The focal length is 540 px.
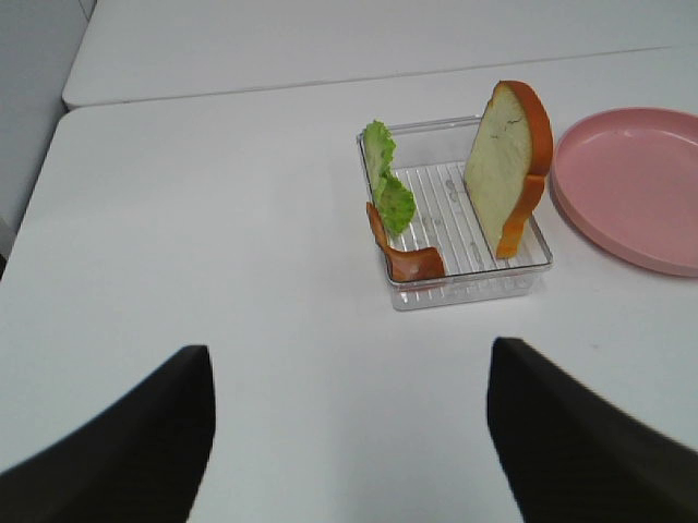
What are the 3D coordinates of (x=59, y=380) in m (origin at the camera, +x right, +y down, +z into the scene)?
(-0.227, 0.113, 0.430)

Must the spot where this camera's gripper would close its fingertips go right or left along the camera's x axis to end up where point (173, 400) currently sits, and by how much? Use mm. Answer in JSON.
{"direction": "left", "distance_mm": 30}

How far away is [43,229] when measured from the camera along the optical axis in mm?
532

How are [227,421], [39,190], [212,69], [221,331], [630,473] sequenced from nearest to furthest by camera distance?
[630,473] → [227,421] → [221,331] → [39,190] → [212,69]

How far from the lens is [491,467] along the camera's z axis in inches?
14.92

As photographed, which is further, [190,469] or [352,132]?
[352,132]

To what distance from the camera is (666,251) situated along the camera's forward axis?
48.4cm

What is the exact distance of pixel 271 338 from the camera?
1.469 feet

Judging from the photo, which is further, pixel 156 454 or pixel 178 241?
pixel 178 241

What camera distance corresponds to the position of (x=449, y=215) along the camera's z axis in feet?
1.734

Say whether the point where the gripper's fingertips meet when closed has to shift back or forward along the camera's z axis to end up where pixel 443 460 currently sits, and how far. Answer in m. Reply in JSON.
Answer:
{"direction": "forward", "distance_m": 0.262}

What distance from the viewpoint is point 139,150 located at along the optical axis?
603 mm

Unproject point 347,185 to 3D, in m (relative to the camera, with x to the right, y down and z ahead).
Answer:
(0.000, -0.054, 0.558)

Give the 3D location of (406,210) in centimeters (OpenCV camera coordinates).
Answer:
(5.7, -2.6, 51.3)

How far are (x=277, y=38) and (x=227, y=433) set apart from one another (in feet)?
1.779

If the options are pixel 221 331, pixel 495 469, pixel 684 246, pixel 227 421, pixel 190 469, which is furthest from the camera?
pixel 684 246

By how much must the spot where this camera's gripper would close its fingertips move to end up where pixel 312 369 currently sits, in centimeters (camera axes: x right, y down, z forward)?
(-2.7, 7.4, 30.8)

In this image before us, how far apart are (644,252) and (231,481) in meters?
0.375

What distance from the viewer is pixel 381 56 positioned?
0.710 metres

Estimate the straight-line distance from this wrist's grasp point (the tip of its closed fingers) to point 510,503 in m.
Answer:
0.305

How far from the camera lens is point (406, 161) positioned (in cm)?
57.0

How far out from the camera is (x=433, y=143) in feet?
1.824

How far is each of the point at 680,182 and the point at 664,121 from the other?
0.075 meters

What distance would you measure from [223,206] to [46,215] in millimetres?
176

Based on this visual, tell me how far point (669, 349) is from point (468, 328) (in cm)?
15.6

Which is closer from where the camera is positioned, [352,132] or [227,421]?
[227,421]

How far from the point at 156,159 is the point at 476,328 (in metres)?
0.383
